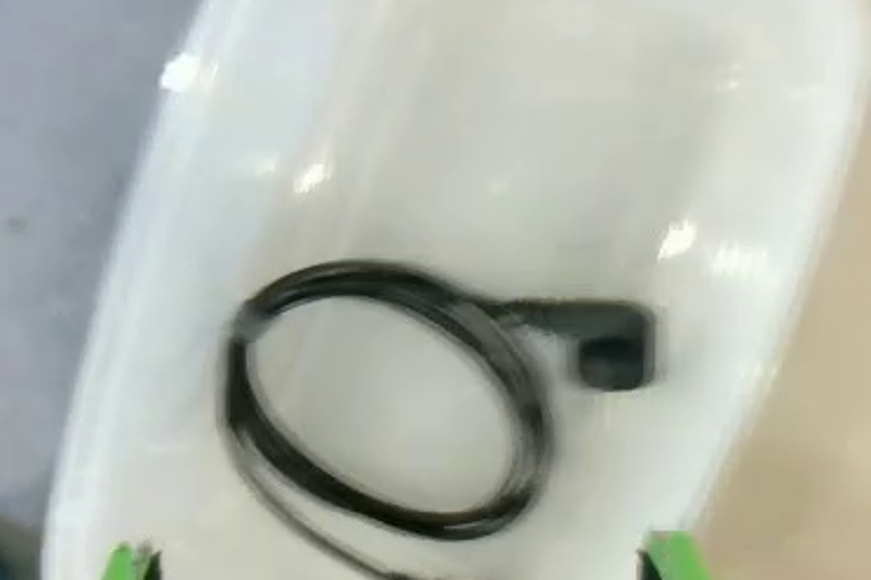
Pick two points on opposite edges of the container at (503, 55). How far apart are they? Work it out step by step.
Real span: about 22.5 cm
Opposite edges: (134, 185), (749, 416)
Apparent span = sqrt((749 - 134)^2 + (416 - 185)^2) = 657 px
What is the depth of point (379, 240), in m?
0.370
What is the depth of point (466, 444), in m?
0.377
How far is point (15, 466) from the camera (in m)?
1.488
